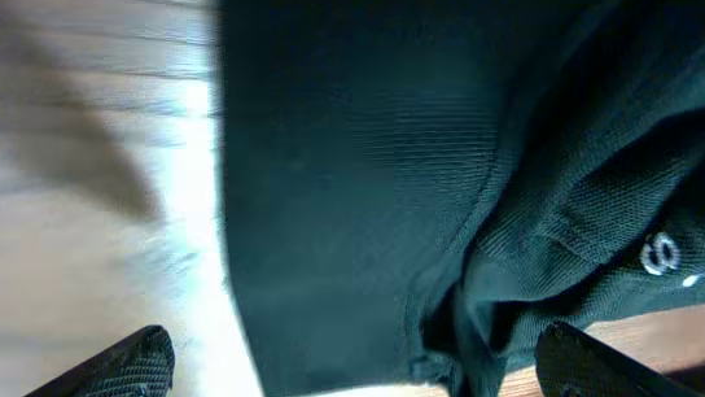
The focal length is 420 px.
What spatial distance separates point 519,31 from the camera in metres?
0.08

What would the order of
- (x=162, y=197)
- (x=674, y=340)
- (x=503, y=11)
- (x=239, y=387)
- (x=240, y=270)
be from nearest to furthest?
(x=503, y=11) → (x=162, y=197) → (x=240, y=270) → (x=239, y=387) → (x=674, y=340)

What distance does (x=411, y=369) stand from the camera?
0.17m

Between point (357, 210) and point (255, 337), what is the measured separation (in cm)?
7.2

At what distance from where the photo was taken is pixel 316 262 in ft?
0.41

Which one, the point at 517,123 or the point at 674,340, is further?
the point at 674,340

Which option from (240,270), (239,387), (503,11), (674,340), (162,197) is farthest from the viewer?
(674,340)

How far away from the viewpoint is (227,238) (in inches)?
4.61

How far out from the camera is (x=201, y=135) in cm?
9.6

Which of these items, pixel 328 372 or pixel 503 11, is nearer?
pixel 503 11

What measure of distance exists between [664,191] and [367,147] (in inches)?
2.39

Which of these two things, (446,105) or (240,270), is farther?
(240,270)

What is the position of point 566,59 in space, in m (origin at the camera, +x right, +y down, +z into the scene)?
(0.043, -0.028, 0.083)

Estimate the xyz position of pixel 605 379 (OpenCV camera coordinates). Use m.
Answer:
(0.043, 0.031, 0.071)

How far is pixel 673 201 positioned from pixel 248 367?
148mm

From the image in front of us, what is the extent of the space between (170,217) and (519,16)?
0.306 feet

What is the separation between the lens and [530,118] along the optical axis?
0.09m

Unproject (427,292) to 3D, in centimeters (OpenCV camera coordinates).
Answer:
(2.5, 3.1, 14.0)

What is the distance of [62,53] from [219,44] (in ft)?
0.09

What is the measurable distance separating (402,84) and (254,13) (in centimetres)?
3.3

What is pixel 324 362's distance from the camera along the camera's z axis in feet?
0.55

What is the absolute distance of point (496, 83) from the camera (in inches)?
3.45

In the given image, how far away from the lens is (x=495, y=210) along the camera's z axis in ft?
0.33
